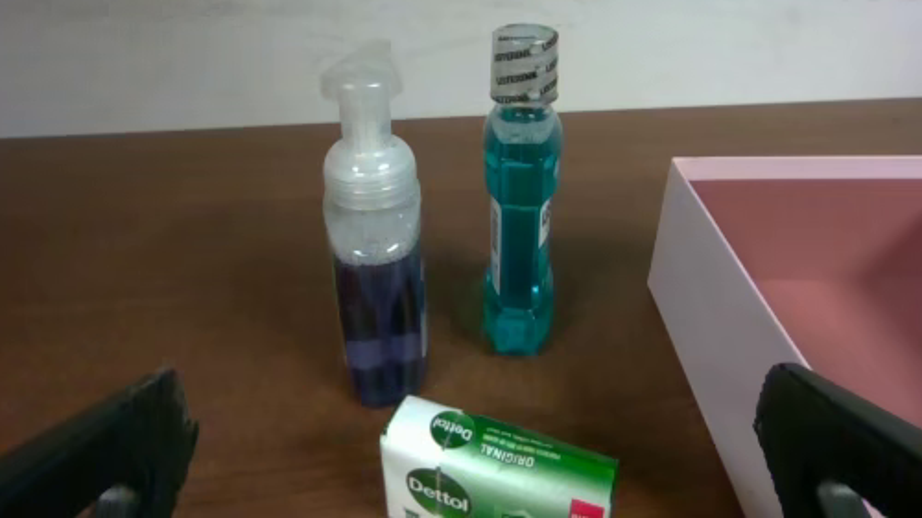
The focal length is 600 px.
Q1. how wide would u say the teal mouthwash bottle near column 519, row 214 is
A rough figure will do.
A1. About 3 cm.

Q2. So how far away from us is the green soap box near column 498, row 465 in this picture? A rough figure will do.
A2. About 21 cm.

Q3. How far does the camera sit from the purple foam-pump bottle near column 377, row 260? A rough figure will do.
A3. About 26 cm.

